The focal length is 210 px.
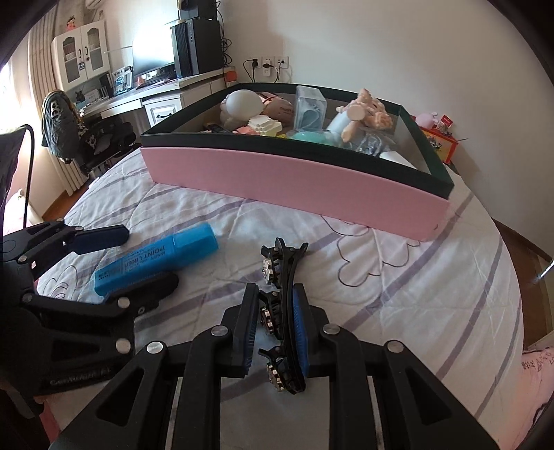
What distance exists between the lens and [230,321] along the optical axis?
0.09 metres

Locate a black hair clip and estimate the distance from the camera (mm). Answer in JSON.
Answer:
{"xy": [287, 263], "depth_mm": 126}

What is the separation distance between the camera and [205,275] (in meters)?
0.13

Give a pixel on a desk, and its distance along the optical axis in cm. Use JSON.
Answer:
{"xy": [166, 90], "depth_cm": 77.3}

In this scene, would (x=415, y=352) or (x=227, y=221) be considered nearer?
(x=415, y=352)

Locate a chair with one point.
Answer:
[69, 135]

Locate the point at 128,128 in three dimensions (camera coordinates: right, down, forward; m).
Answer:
(-1.191, -0.897, 1.286)

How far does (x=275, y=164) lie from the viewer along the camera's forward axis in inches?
5.65

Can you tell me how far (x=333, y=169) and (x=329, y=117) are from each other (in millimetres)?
230

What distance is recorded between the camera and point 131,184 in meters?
0.20

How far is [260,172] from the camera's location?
0.15 m

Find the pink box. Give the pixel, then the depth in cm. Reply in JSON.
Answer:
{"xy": [294, 173], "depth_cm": 14.4}

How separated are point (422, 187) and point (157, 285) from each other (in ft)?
0.59

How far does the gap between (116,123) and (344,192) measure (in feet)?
6.16

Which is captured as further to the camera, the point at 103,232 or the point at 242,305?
the point at 103,232

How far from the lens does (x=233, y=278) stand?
0.426ft

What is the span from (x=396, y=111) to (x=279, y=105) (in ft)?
0.61

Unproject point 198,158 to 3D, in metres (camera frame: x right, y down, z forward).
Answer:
(-0.062, -0.065, 0.161)

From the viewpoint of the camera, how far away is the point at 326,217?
6.39 inches

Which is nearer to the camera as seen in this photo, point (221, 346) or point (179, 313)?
point (221, 346)

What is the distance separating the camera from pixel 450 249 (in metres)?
0.14
